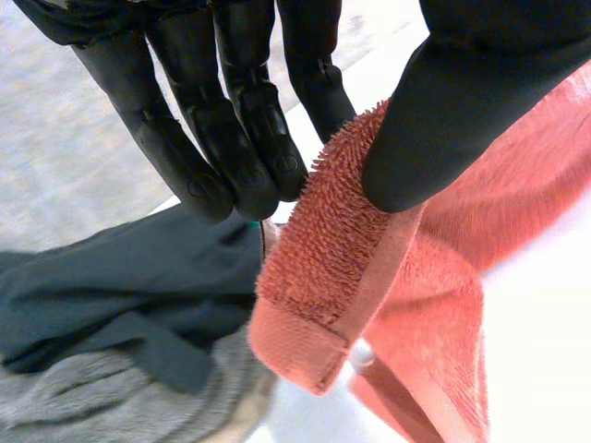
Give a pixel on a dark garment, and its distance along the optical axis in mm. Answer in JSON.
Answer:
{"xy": [112, 296], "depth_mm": 254}

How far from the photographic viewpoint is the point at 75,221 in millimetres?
647

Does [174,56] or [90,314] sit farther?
[90,314]

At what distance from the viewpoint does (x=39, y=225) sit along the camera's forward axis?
0.62m

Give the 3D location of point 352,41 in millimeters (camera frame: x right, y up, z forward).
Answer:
(115, 375, 739)

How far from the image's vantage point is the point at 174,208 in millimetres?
312

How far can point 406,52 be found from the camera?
2.265 feet

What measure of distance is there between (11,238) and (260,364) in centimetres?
56.3

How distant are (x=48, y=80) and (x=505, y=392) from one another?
0.68 metres

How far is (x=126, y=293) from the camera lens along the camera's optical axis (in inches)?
10.13

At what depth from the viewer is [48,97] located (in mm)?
552

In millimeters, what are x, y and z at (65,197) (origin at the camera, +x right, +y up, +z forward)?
(-400, 48, 622)

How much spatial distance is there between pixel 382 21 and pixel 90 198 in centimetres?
67.6

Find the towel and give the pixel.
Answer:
(333, 267)

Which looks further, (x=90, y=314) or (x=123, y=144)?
(x=123, y=144)

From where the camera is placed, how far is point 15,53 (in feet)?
1.68

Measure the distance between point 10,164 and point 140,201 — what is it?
202 mm

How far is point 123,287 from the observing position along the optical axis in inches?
10.09

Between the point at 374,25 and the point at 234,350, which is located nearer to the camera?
the point at 234,350
